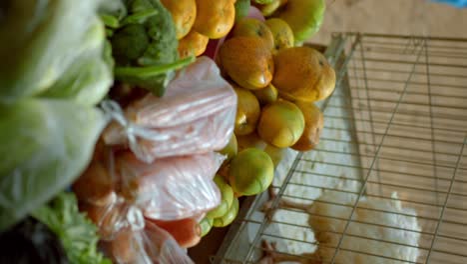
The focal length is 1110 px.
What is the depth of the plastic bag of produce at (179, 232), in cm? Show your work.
Edges: (147, 220), (195, 219)
True span ~ 6.4 cm
Span in pixels = sqrt((195 - 147)**2 + (220 - 219)**2) = 48 px
Depth = focal length * true span / span in pixels = 1110 * 6.4 / 48 = 148.0 cm
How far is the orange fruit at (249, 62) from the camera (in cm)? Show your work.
Edges: (218, 60), (273, 60)
True span ~ 8.2 cm
Span in pixels = 273 - 218 = 55 px
Depth = focal length * true span / span in pixels = 1110 * 8.2 / 55 = 165.5 cm
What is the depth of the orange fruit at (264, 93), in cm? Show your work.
Edges: (257, 98), (277, 90)
True span ~ 3.3 cm
Span in pixels = sqrt((277 - 257)**2 + (98 - 90)**2) = 22 px
Depth = focal length * true span / span in pixels = 1110 * 3.3 / 22 = 166.5 cm
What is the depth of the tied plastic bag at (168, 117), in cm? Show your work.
Edges: (104, 143), (220, 72)
True span ~ 16.9 cm
Span in pixels = sqrt((220 - 104)**2 + (143 - 72)**2) = 136 px
Depth = focal length * true span / span in pixels = 1110 * 16.9 / 136 = 137.9 cm
